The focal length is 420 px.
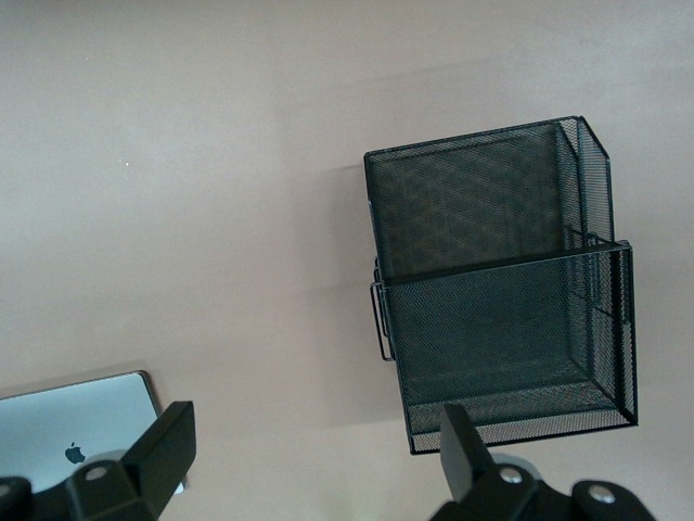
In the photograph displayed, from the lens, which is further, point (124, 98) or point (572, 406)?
point (124, 98)

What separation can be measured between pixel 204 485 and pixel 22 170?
53.5 cm

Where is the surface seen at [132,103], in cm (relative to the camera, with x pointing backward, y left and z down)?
(-54.2, 28.2, -20.6)

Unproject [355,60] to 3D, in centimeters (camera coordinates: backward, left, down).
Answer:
(-52.0, -0.7, -25.2)

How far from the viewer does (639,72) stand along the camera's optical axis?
510 millimetres

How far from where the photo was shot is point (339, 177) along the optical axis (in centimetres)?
55.2

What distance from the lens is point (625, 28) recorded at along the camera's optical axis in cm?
50.1

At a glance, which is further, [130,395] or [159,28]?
[130,395]

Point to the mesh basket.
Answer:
[511, 315]

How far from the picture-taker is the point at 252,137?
1.789 feet

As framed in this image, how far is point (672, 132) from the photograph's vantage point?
20.62 inches

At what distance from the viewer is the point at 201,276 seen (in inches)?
23.18

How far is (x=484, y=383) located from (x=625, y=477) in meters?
0.28

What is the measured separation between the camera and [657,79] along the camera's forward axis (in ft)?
1.68

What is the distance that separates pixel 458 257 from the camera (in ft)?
1.86

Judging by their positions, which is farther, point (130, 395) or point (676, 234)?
point (130, 395)

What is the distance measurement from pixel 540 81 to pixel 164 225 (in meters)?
0.53

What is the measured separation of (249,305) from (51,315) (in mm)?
297
